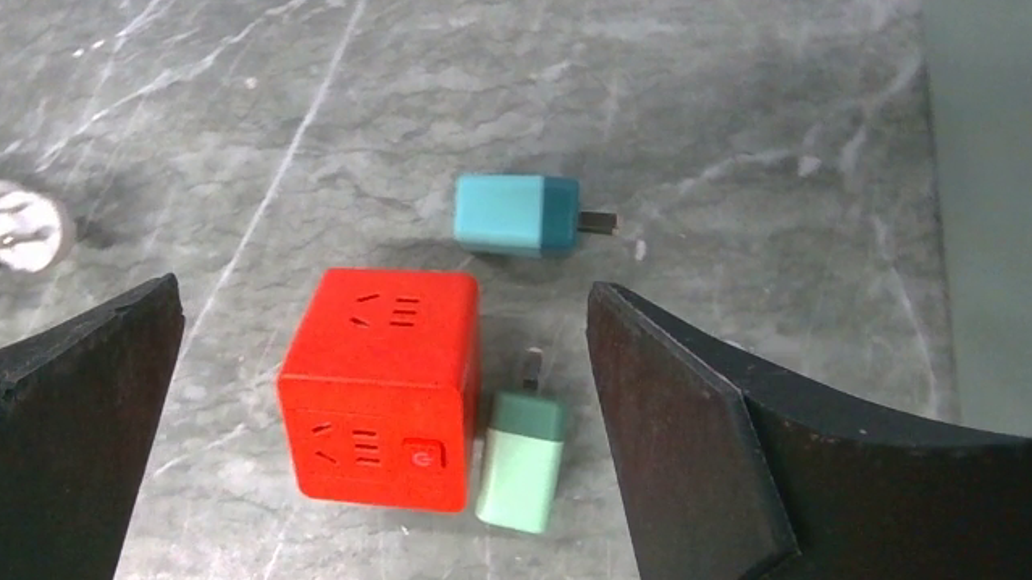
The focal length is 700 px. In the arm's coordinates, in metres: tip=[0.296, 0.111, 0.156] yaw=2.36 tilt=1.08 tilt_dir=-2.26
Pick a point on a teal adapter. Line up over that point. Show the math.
Teal adapter: at (516, 215)
Going straight down, the gripper lands at: (444, 316)
Gap right in the picture ≈ 0.024 m
Gap up in the picture ≈ 0.037 m
Picture right, in the arm's axes = (cos(yaw), sin(yaw)) = (cos(2.36), sin(2.36)) = (-0.710, 0.704)
Picture up, in the arm's axes = (-sin(yaw), cos(yaw)) = (-0.704, -0.710)
Move = gap right × picture right + gap up × picture up = 0.024 × (-0.710, 0.704) + 0.037 × (-0.704, -0.710) = (-0.043, -0.009) m
New position = tip + move = (0.296, 0.111) + (-0.043, -0.009) = (0.253, 0.102) m
Distance to move = √((-0.043)² + (-0.009)²) = 0.044 m
Lined up before moving (within 0.02 m)? 0.044 ≥ 0.02, so no
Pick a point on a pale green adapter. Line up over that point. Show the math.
Pale green adapter: at (522, 459)
Going straight down, the gripper lands at: (444, 316)
Gap right in the picture ≈ 0.023 m
Gap up in the picture ≈ -0.047 m
Picture right, in the arm's axes = (cos(yaw), sin(yaw)) = (cos(2.36), sin(2.36)) = (-0.710, 0.704)
Picture up, in the arm's axes = (-sin(yaw), cos(yaw)) = (-0.704, -0.710)
Move = gap right × picture right + gap up × picture up = 0.023 × (-0.710, 0.704) + (-0.047) × (-0.704, -0.710) = (0.017, 0.050) m
New position = tip + move = (0.296, 0.111) + (0.017, 0.050) = (0.313, 0.161) m
Distance to move = √(0.017² + 0.050²) = 0.053 m
Lined up before moving (within 0.02 m)? 0.053 ≥ 0.02, so no
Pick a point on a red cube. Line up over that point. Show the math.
Red cube: at (386, 390)
Going straight down, the gripper lands at: (444, 316)
Gap right in the picture ≈ -0.016 m
Gap up in the picture ≈ -0.023 m
Picture right, in the arm's axes = (cos(yaw), sin(yaw)) = (cos(2.36), sin(2.36)) = (-0.710, 0.704)
Picture up, in the arm's axes = (-sin(yaw), cos(yaw)) = (-0.704, -0.710)
Move = gap right × picture right + gap up × picture up = -0.016 × (-0.710, 0.704) + (-0.023) × (-0.704, -0.710) = (0.028, 0.005) m
New position = tip + move = (0.296, 0.111) + (0.028, 0.005) = (0.324, 0.116) m
Distance to move = √(0.028² + 0.005²) = 0.028 m
Lined up before moving (within 0.02 m)? 0.028 ≥ 0.02, so no
